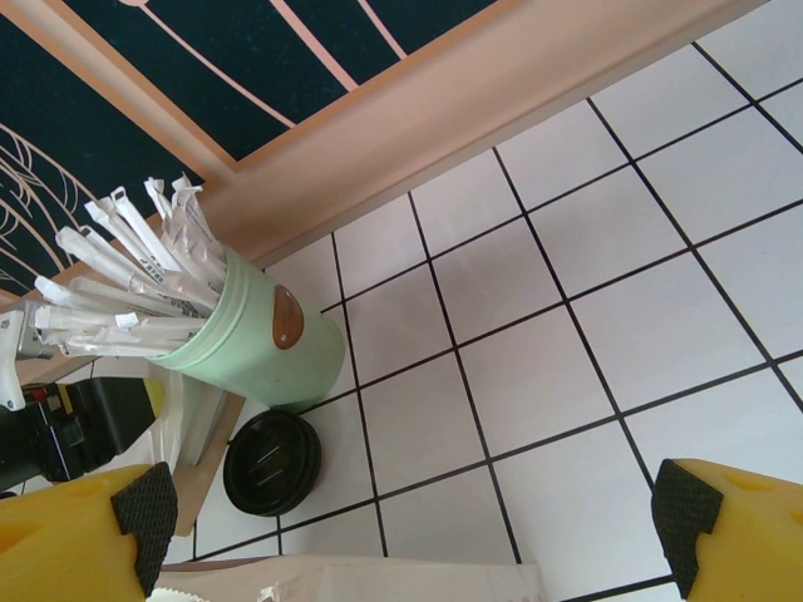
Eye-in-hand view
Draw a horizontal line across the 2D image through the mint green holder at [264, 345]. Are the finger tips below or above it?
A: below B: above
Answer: A
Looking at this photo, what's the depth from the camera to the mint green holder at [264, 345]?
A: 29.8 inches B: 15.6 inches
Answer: B
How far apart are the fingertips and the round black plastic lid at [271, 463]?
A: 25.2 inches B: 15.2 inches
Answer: B
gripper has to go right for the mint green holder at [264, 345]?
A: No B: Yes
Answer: A
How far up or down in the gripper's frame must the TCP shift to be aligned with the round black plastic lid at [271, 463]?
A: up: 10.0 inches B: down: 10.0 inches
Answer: B
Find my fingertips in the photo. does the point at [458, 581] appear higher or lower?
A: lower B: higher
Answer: A
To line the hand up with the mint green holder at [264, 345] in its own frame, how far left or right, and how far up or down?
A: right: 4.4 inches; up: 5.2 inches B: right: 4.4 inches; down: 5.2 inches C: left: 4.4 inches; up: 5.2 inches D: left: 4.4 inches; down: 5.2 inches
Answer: D
